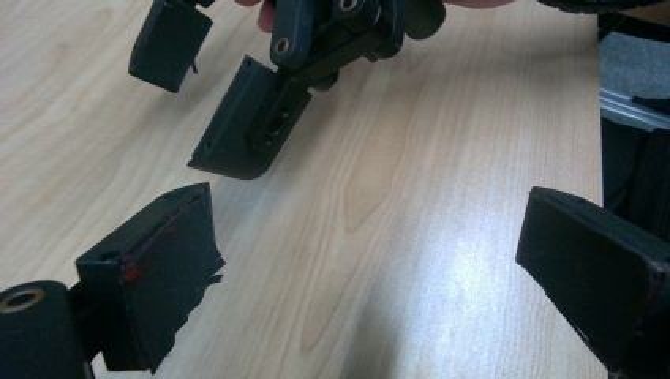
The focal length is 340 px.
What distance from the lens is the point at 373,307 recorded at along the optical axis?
0.15m

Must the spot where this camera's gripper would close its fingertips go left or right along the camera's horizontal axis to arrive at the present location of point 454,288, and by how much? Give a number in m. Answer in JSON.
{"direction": "right", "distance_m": 0.046}

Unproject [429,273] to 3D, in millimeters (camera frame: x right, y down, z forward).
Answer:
(45, 40, 162)

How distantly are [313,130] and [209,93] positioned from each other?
7.1 cm

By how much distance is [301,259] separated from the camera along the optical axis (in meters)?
0.16

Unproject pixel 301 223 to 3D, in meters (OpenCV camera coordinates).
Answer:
(-0.016, 0.017, 0.172)

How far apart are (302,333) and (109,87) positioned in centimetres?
18.8

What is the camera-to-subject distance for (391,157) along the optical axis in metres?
0.20

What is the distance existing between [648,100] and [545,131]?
109.3cm

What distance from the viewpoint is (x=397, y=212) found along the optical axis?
6.98 inches

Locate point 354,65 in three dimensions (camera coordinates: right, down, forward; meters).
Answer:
(0.014, -0.083, 0.231)

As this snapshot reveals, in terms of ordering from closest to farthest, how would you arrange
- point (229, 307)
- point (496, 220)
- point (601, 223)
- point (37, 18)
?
point (601, 223)
point (229, 307)
point (496, 220)
point (37, 18)

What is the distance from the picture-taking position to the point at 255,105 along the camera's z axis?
0.333 ft

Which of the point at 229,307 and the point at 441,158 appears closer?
the point at 229,307

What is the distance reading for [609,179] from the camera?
23.1cm

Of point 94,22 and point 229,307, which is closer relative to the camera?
point 229,307

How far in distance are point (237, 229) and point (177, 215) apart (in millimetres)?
93

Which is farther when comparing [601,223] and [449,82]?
[449,82]

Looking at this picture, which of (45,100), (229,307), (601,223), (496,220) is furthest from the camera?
(45,100)

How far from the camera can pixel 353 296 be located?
15.5cm

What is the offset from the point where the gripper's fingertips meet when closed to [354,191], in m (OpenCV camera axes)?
(0.001, -0.005, 0.070)

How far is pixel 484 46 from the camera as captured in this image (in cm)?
24.8

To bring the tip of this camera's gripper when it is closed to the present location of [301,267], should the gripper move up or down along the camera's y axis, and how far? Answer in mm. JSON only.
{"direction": "down", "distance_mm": 30}

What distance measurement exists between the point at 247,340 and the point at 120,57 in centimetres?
19.9

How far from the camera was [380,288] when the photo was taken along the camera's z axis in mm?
157

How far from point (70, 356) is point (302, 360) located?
0.349ft

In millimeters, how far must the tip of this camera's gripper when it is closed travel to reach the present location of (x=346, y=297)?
60
